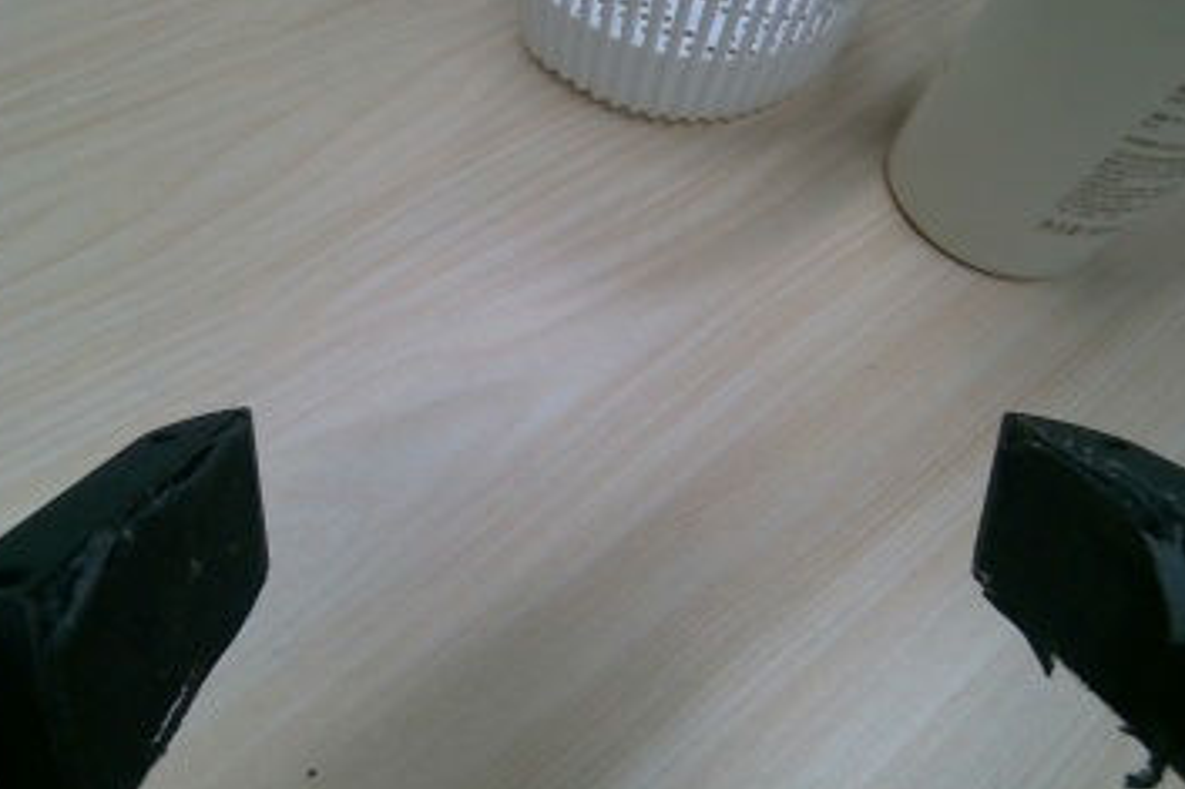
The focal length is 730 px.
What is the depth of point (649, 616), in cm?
18.8
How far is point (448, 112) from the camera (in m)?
0.263
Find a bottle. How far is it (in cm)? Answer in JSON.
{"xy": [1096, 92], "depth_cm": 19.4}
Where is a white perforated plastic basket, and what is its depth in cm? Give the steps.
Location: (686, 55)
Edge pixels: (535, 57), (834, 57)
Apparent size = 834 - 535 = 299 px
Actual size ≈ 10.8 cm
Distance = focal length · actual size / apparent size = 730 · 10.8 / 299 = 26.4 cm
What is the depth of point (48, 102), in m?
0.249
